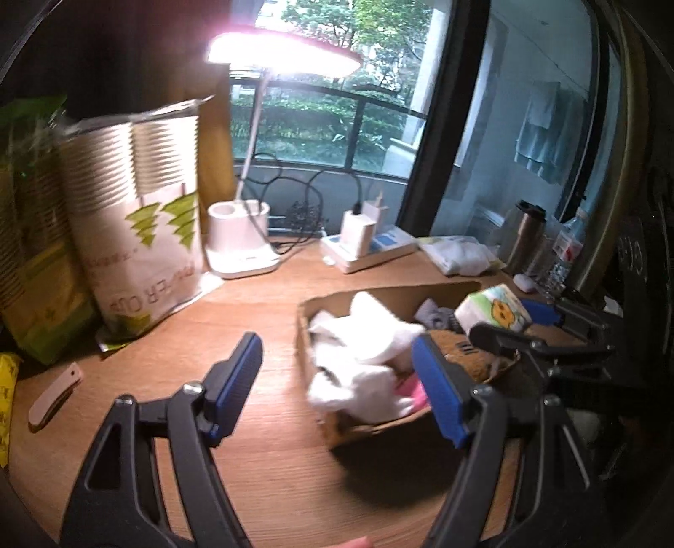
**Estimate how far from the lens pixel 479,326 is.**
Close to 14.6 cm.

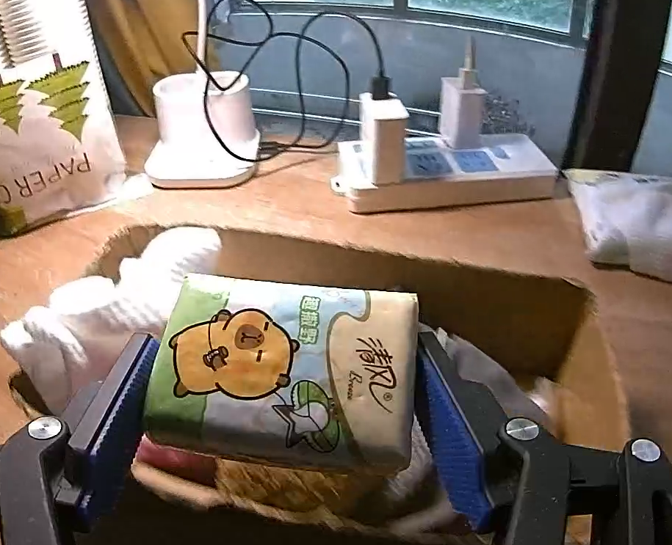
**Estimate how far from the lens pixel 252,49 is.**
Close to 42.1 cm.

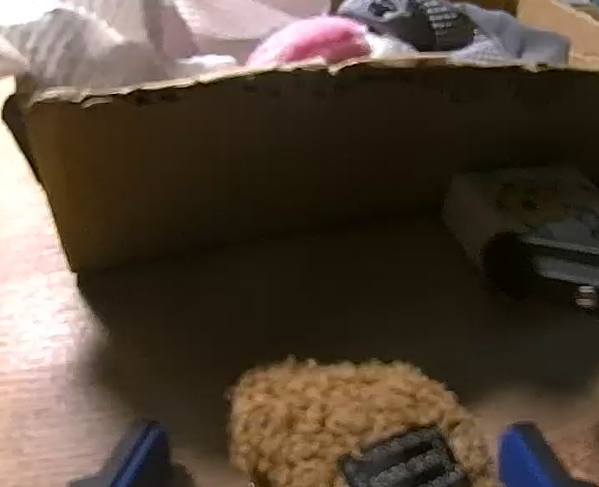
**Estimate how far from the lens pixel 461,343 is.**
Close to 15.3 cm.

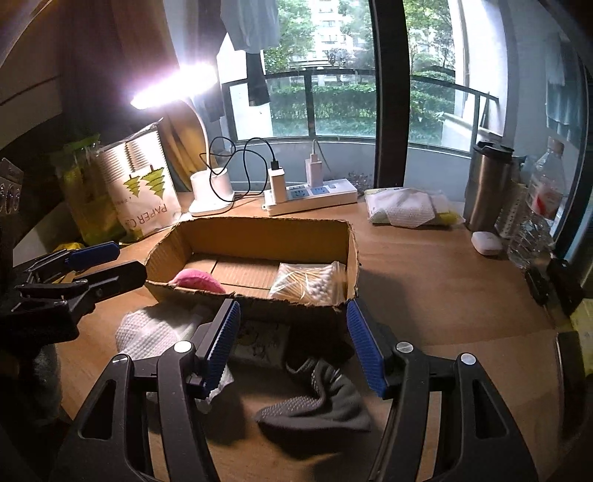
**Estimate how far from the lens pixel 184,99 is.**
Close to 33.9 cm.

